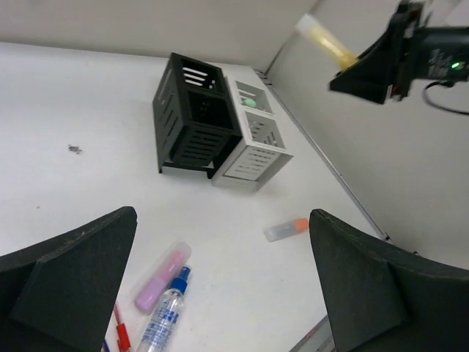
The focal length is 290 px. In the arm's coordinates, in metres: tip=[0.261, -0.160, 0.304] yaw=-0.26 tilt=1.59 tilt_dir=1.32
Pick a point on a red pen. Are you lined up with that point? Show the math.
Red pen: pixel (122, 341)
Going straight down, the gripper lands at: (111, 332)
Error right in the image ≈ 0.014 m
Error up in the image ≈ -0.010 m
Image right, in the arm's axes = (cos(yaw), sin(yaw)) = (cos(-0.26), sin(-0.26)) = (0.966, -0.257)
Image up, in the arm's axes = (-sin(yaw), cos(yaw)) = (0.257, 0.966)
Move = error right × image right + error up × image up = 0.014 × (0.966, -0.257) + (-0.010) × (0.257, 0.966) = (0.011, -0.013) m
New position = tip + move = (0.261, -0.160) + (0.011, -0.013) = (0.272, -0.173) m
Length of the move = √(0.011² + (-0.013)²) = 0.017 m
Lined up (within 0.02 m)? 0.017 < 0.02, so yes
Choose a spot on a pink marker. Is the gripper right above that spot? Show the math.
Pink marker: pixel (178, 256)
Going straight down, the gripper lands at: (111, 332)
Error right in the image ≈ 0.065 m
Error up in the image ≈ 0.108 m
Image right, in the arm's axes = (cos(yaw), sin(yaw)) = (cos(-0.26), sin(-0.26)) = (0.966, -0.257)
Image up, in the arm's axes = (-sin(yaw), cos(yaw)) = (0.257, 0.966)
Move = error right × image right + error up × image up = 0.065 × (0.966, -0.257) + 0.108 × (0.257, 0.966) = (0.091, 0.088) m
New position = tip + move = (0.261, -0.160) + (0.091, 0.088) = (0.352, -0.072) m
Length of the move = √(0.091² + 0.088²) = 0.127 m
Lined up (within 0.02 m)? 0.127 ≥ 0.02, so no
